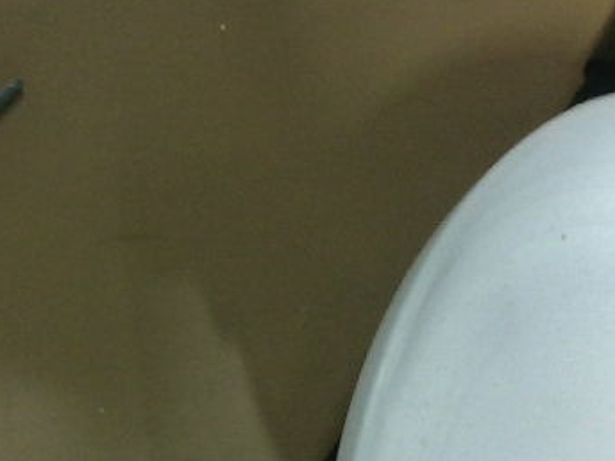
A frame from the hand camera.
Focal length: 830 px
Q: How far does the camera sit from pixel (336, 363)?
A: 8.8 in
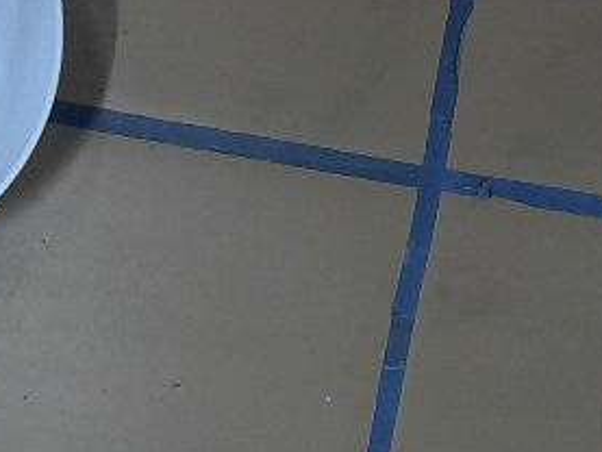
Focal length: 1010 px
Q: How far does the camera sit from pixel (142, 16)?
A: 17.0 in
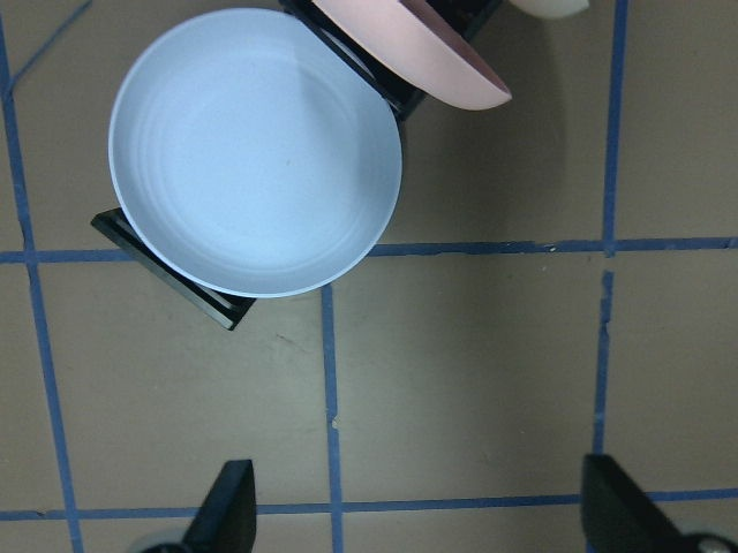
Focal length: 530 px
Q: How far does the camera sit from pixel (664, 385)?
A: 18.8 in
